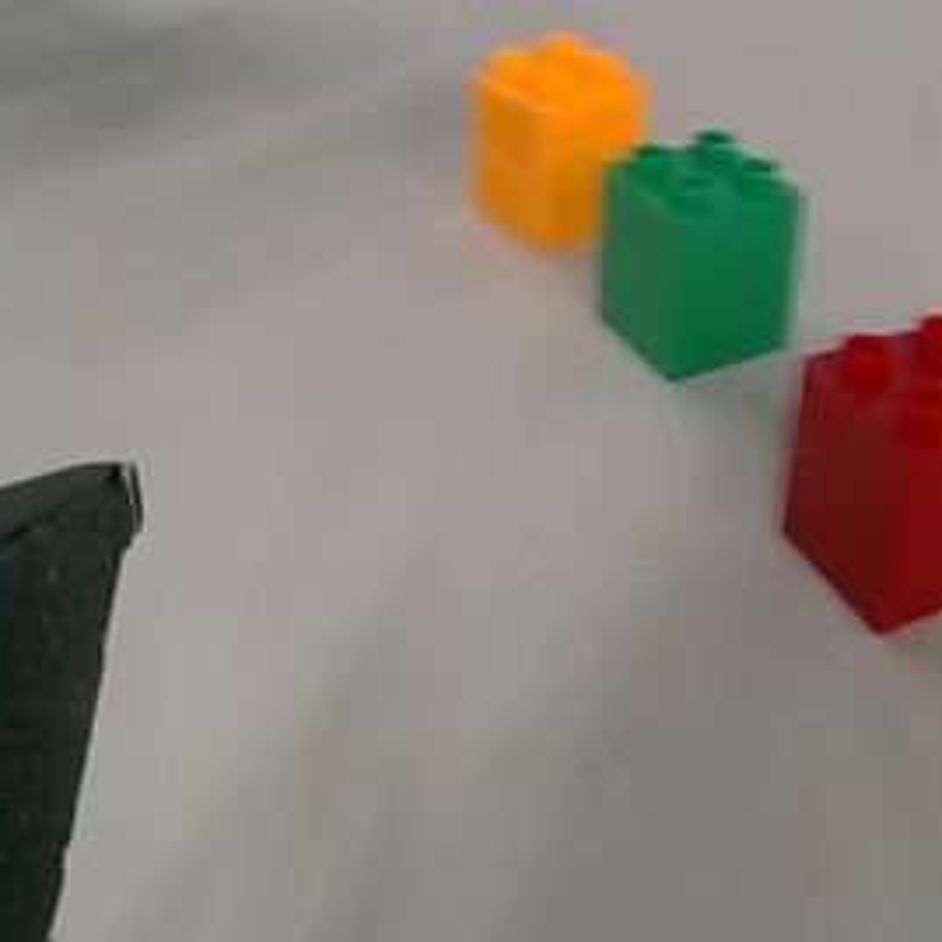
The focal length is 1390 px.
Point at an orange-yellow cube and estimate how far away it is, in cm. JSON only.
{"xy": [562, 103], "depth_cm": 31.6}
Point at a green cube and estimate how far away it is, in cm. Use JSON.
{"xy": [702, 218], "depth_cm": 26.9}
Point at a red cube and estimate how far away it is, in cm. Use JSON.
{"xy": [919, 435], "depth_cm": 20.4}
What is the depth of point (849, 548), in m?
0.226
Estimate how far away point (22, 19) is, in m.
0.469
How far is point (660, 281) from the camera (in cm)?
28.0
